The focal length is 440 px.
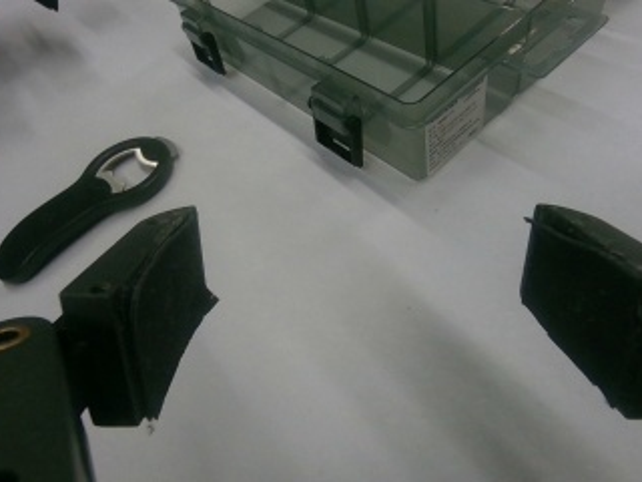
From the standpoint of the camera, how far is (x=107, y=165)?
9.08 inches

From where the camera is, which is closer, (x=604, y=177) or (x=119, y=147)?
(x=604, y=177)

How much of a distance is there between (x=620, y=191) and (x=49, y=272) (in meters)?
0.241

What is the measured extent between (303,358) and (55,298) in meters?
0.119

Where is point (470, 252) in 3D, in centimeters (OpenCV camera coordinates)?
(5.4, 0.4, 15.5)

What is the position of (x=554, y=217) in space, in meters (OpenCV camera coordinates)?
(0.048, -0.005, 0.089)

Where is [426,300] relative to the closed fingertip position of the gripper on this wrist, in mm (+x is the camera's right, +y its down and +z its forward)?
(24, 12, 35)

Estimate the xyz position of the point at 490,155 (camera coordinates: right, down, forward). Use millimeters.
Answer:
(70, -35, 178)

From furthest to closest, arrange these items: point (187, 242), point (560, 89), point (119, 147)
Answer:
point (119, 147) → point (560, 89) → point (187, 242)

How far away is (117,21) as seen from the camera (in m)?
0.341

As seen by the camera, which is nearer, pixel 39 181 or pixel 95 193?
pixel 95 193

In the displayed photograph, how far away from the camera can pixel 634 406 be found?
0.236 feet

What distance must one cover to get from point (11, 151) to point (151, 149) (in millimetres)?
111

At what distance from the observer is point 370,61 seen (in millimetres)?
231

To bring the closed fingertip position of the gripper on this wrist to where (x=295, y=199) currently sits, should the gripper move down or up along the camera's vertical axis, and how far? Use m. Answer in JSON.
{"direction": "up", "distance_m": 0.026}

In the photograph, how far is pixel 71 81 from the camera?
302mm

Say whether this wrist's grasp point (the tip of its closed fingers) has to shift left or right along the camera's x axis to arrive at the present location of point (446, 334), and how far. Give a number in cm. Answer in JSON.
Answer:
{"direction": "right", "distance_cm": 2.8}

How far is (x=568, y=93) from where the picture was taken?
0.615ft

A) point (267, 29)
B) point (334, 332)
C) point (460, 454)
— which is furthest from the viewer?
point (267, 29)

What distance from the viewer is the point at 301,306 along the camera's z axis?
0.514ft

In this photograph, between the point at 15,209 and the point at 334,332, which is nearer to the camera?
the point at 334,332

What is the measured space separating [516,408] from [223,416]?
89mm

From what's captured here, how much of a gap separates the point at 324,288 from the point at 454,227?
0.176ft

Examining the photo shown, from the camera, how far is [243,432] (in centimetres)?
13.5

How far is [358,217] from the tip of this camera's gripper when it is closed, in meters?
0.065

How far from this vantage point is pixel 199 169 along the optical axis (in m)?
0.216

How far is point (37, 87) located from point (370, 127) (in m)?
0.265
